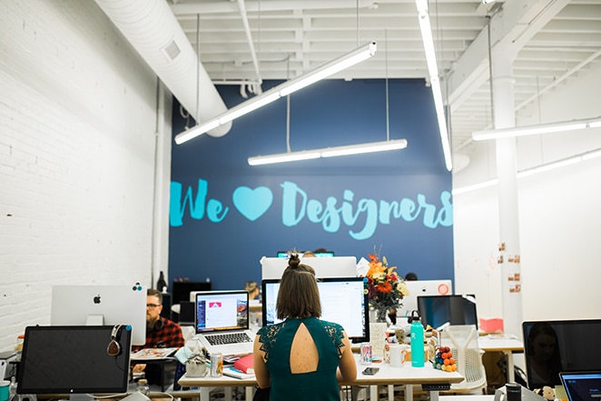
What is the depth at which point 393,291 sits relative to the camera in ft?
11.6

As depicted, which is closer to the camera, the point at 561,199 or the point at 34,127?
the point at 34,127

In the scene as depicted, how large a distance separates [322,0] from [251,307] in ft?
11.6

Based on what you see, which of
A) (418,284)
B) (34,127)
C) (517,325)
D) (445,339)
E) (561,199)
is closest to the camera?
(445,339)

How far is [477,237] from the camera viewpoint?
1270cm

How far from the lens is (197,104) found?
21.5ft

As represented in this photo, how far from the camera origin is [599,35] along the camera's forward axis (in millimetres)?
6754

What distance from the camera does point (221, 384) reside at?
279 centimetres

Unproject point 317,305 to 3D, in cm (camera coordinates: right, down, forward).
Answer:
(8, 50, 245)

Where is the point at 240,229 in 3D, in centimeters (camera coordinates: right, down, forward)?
(-99, 48, 830)

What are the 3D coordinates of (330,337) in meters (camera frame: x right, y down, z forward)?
(0.14, 0.65, 2.39)

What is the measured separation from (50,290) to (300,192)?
14.9 feet

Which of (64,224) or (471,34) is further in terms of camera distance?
(471,34)

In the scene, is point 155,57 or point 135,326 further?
point 155,57

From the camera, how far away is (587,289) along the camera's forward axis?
25.0ft

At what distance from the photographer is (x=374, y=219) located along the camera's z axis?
8.34 meters

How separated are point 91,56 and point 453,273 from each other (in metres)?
6.11

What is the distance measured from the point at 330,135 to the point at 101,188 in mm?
4040

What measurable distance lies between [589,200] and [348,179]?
3.68 meters

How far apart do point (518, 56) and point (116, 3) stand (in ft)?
19.2

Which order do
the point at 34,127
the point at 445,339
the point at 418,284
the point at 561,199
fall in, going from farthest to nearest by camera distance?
the point at 561,199, the point at 418,284, the point at 34,127, the point at 445,339

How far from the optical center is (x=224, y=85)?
8672 millimetres

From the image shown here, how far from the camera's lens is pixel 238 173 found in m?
8.43
